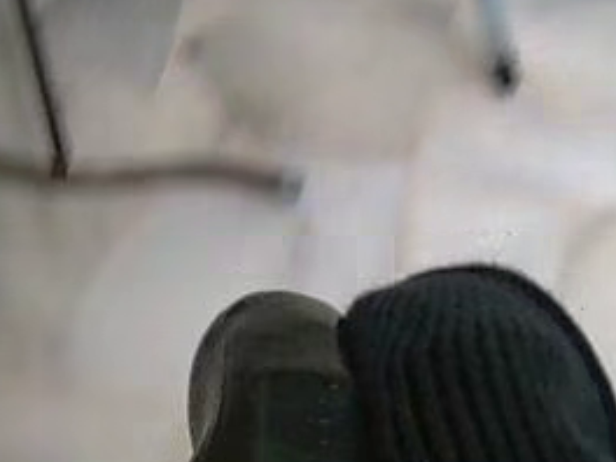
What's the camera depth reading for the surface at column 185, row 80? Give it in m. 1.059m
camera to the surface at column 428, row 327 distance pls
Give it in m. 0.072m
Estimate how far from the lens the surface at column 425, row 444 is. Give it in m. 0.064m
What's the 3D distance the surface at column 516, row 143 to the surface at column 425, row 444? Give it in m. 0.883m
Q: distance between the surface at column 395, row 185 and the surface at column 59, row 262? Give it in m. 0.350m
